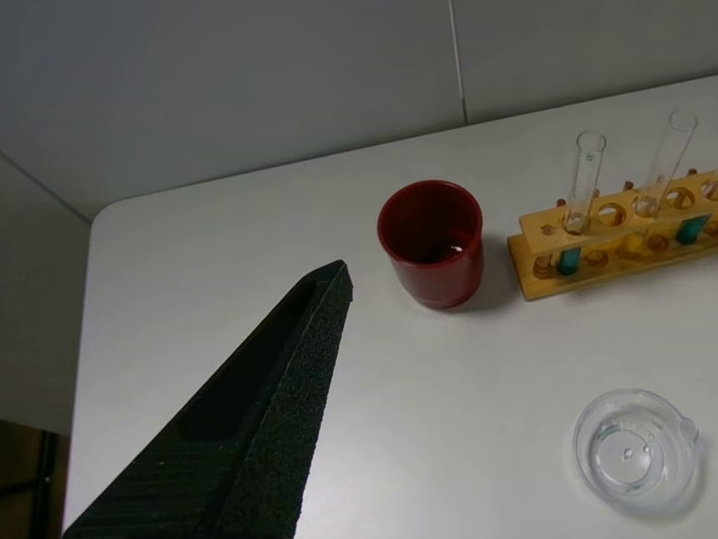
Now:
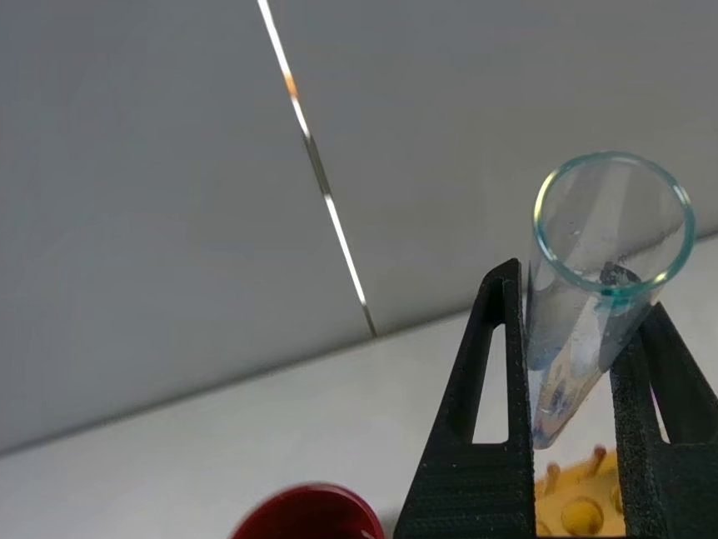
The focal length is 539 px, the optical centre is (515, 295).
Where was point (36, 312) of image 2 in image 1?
[255, 59]
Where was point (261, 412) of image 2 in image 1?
[385, 166]
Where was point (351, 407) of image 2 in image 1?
[450, 168]
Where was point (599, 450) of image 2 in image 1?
[628, 182]
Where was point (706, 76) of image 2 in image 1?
out of view
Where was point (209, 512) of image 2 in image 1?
[353, 224]
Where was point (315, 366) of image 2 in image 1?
[423, 140]
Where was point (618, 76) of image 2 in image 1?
out of view
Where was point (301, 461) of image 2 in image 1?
hidden
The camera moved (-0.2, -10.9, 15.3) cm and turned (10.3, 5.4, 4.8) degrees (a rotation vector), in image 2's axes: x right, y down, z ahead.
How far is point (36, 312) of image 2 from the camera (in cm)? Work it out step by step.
Same point in image 1: (255, 59)
Lens distortion: small
Without the rotation = (255, 59) rotated by (-10.3, -5.4, -4.8) degrees = (191, 182)
Disparity in x = 191 - 36 = 155 px
Pixels from centre = 191 - 515 = -324 px
Depth = (focal length · move right - pixels from centre · move ahead) / disparity = (539 · (-0.2) - (-324) · 15.3) / 155 = (-107.8 - (-4957.2)) / 155 = 4849.4 / 155 = 31.3 cm
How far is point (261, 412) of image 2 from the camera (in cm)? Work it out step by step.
Same point in image 1: (385, 166)
Lens distortion: small
Without the rotation = (385, 166) rotated by (-10.3, -5.4, -4.8) degrees = (327, 276)
Disparity in y = 276 - 412 = -136 px
Pixels from centre = 276 - 295 = -19 px
Depth = (focal length · move down - pixels from centre · move ahead) / disparity = (539 · (-10.9) - (-19) · 15.3) / (-136) = (-5875.1 - (-290.7)) / (-136) = -5584.4 / (-136) = 41.1 cm
